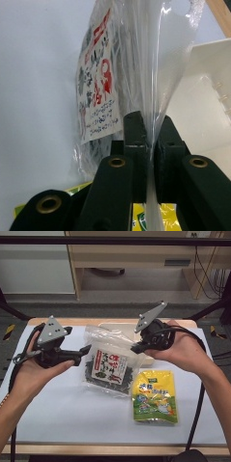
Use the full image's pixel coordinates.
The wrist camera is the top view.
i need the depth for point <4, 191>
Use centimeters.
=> 28.5 cm from the camera.
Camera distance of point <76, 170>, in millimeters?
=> I'd estimate 303 mm.
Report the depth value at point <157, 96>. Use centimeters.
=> Roughly 9.0 cm from the viewpoint.
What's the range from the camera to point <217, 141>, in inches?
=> About 13.3 in.
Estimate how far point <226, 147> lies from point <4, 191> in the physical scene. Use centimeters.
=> I get 33.7 cm.
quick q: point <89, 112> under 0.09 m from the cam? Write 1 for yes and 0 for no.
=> 0
